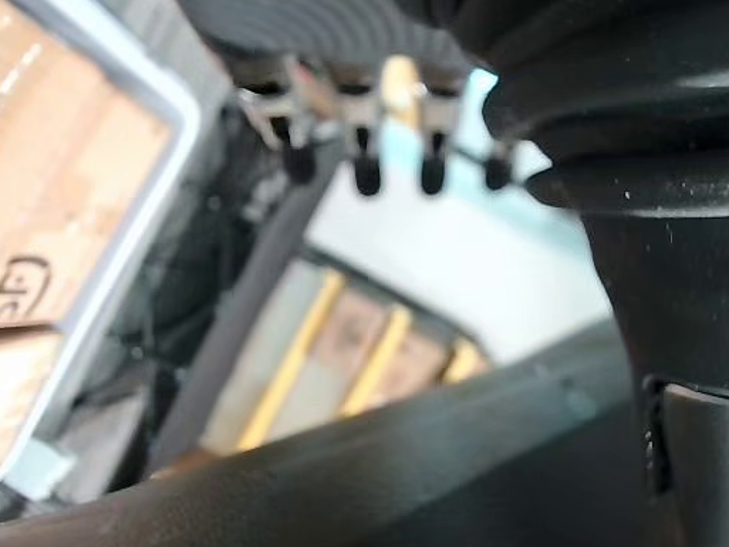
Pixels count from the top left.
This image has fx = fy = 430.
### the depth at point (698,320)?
0.061 meters

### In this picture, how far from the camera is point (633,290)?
0.066 meters

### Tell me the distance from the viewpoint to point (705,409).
0.066 meters

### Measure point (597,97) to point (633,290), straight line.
0.031 meters

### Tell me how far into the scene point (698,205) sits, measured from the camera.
0.050 meters

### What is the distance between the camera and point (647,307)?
0.065 meters

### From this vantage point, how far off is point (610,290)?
0.070 meters

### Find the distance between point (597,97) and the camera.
0.052 meters

